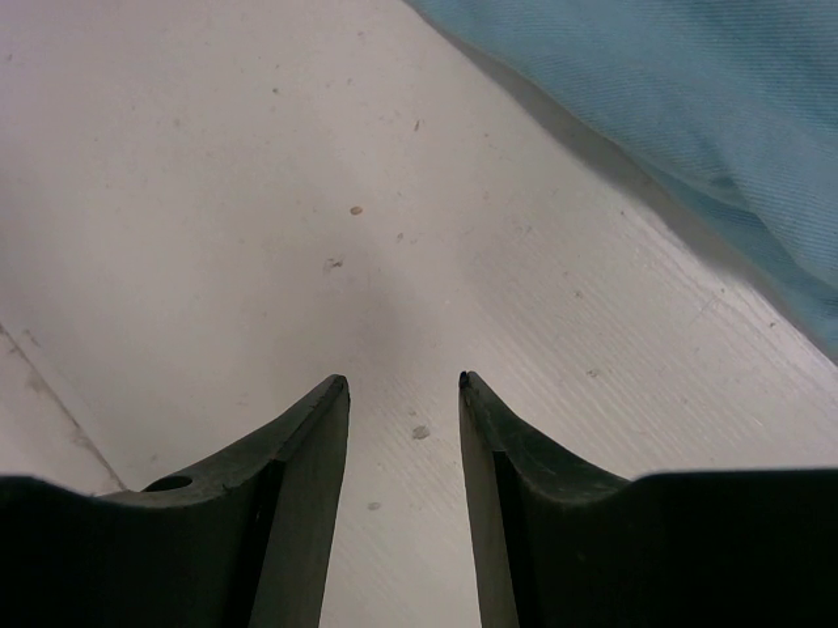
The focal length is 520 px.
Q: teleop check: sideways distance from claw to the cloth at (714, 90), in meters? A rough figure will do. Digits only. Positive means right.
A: +0.11
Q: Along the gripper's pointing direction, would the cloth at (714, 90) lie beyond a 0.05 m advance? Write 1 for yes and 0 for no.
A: 1
